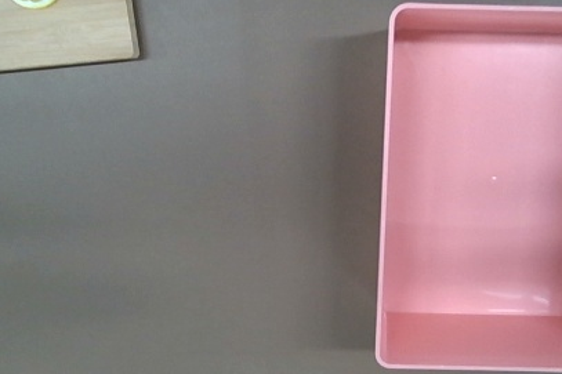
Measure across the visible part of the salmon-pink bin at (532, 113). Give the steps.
True size ~ 31.9 cm
Edges: (525, 370), (540, 7)
Apparent size = sqrt((540 - 525)**2 + (370 - 7)**2) = 363 px
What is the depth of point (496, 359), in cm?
49.6
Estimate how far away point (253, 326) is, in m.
0.592
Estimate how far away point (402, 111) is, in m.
0.536
